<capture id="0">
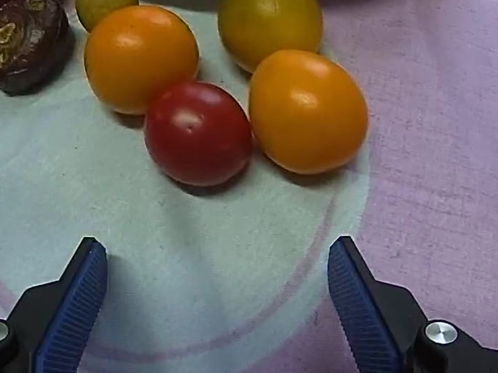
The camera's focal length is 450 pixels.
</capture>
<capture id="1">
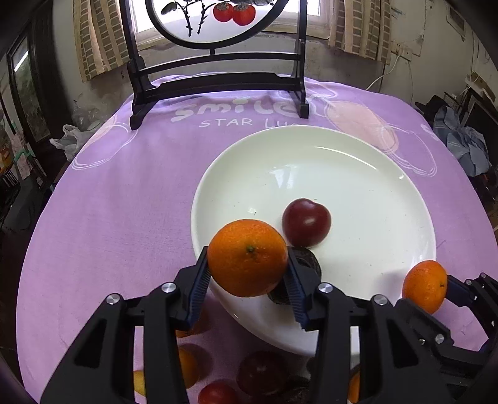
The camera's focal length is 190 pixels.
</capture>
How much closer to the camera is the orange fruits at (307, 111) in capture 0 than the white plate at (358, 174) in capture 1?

9.2 centimeters.

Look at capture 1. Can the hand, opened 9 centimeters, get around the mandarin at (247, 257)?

Yes.

